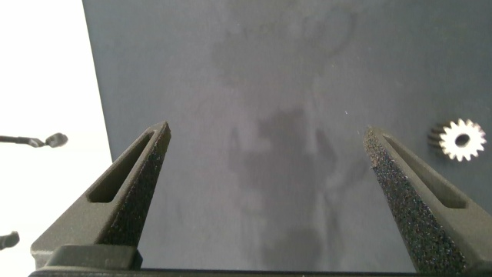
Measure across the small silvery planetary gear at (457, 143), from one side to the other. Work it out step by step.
True size ≈ 4.2 cm
Opposite edges: (454, 122), (460, 161)
Apparent size = √((460 - 454)² + (161 - 122)²) = 39 px
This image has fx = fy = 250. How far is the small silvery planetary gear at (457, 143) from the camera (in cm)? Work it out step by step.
Depth = focal length · true size / apparent size = 250 · 4.2 / 39 = 26.9 cm
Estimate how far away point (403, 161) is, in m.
0.10
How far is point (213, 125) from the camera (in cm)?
32.8
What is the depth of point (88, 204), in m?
0.07
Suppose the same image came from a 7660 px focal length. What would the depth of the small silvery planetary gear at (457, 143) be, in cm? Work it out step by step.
Depth = focal length · true size / apparent size = 7660 · 4.2 / 39 = 824.9 cm
